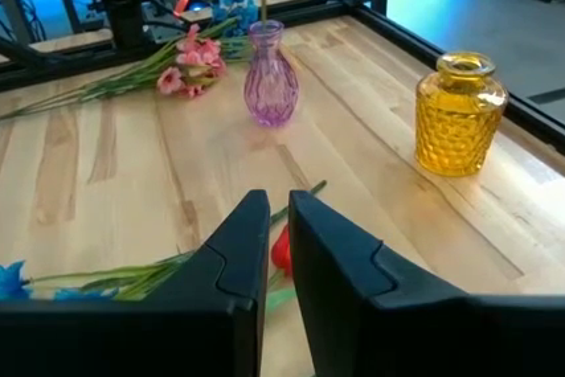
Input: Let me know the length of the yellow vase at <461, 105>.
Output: 10.8 cm.
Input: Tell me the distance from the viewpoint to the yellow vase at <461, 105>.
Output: 34.9 cm.
